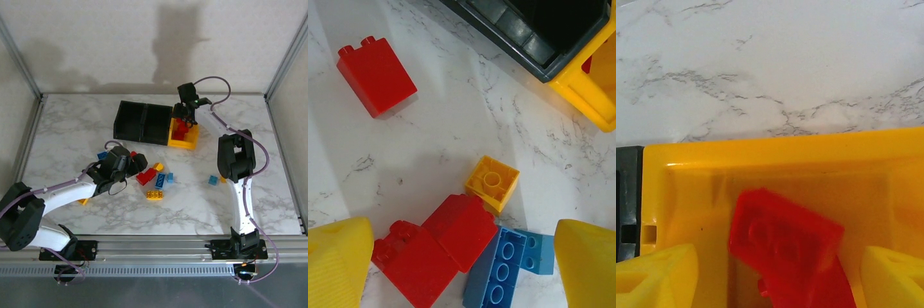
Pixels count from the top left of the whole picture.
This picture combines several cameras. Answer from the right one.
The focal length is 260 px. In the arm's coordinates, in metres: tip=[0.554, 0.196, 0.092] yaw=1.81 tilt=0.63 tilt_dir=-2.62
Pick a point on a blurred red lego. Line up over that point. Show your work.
Blurred red lego: pixel (784, 239)
Where the gripper would land: (786, 251)
Gap right in the picture: about -0.001 m
Gap up in the picture: about 0.005 m
Picture right, in the arm's axes = (cos(yaw), sin(yaw)) = (cos(1.81), sin(1.81)) = (-0.237, 0.972)
Picture up, in the arm's axes = (-sin(yaw), cos(yaw)) = (-0.972, -0.237)
Move = gap right * picture right + gap up * picture up = -0.001 * (-0.237, 0.972) + 0.005 * (-0.972, -0.237) = (-0.005, -0.002) m
Target = tip + move = (0.554, 0.196) + (-0.005, -0.002) = (0.549, 0.194) m
Distance to move = sqrt((-0.005)^2 + (-0.002)^2) = 0.005 m
Already lined up (within 0.02 m)? 0.005 < 0.02, so yes
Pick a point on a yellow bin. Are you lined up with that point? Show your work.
Yellow bin: pixel (804, 157)
Where the gripper would land: (786, 251)
Gap right in the picture: about 0.010 m
Gap up in the picture: about 0.037 m
Picture right, in the arm's axes = (cos(yaw), sin(yaw)) = (cos(1.81), sin(1.81)) = (-0.237, 0.972)
Picture up, in the arm's axes = (-sin(yaw), cos(yaw)) = (-0.972, -0.237)
Move = gap right * picture right + gap up * picture up = 0.010 * (-0.237, 0.972) + 0.037 * (-0.972, -0.237) = (-0.038, 0.001) m
Target = tip + move = (0.554, 0.196) + (-0.038, 0.001) = (0.516, 0.197) m
Distance to move = sqrt((-0.038)^2 + 0.001^2) = 0.038 m
Lined up (within 0.02 m)? 0.038 >= 0.02, so no
